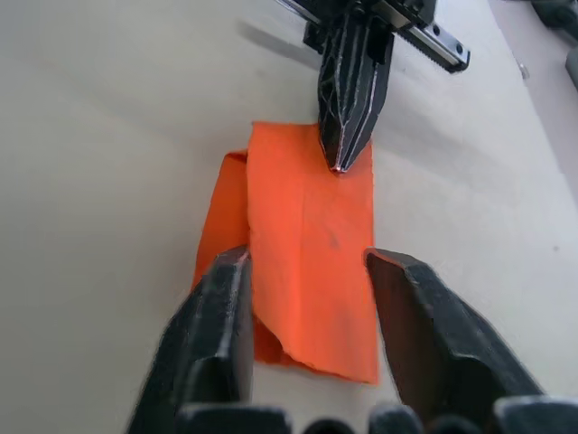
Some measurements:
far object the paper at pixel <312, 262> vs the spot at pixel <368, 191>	the spot at pixel <368, 191>
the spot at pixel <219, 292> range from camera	2.8 in
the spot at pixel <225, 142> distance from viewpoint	5.9 in
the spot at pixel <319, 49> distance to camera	7.3 in
